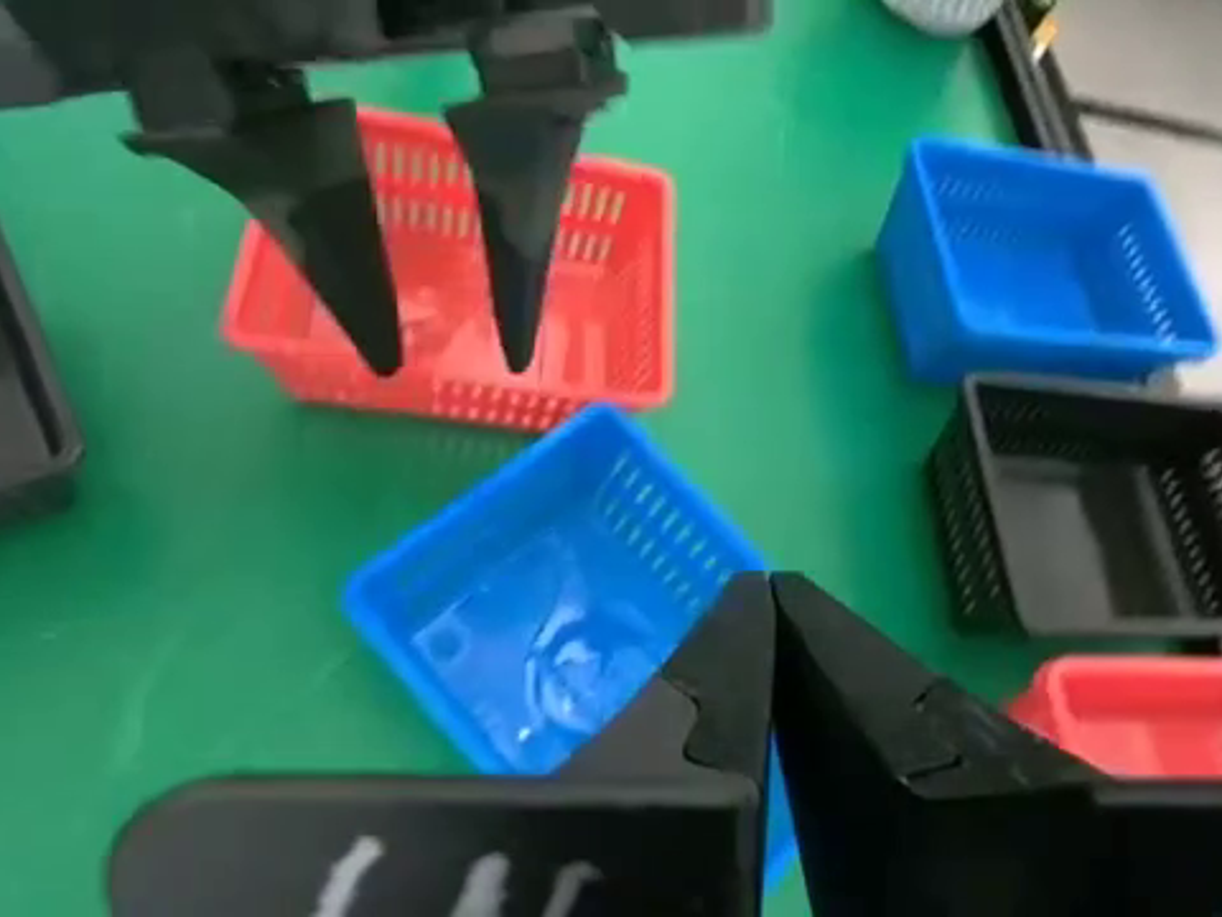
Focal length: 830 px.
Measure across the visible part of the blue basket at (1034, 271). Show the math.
Real span: about 15.1 cm
Edge pixels: (879, 262), (1180, 254)
Span in the image = sqrt((1180 - 879)^2 + (262 - 254)^2) = 301 px
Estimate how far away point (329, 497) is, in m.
0.303
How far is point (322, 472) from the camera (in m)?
0.306
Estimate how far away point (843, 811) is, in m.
0.073
